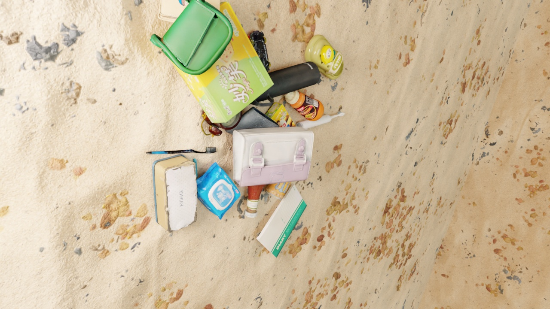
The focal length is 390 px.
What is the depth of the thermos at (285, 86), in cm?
103.5
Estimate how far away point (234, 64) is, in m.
0.815
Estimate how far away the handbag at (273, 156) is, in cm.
101.3
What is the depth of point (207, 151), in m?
0.917
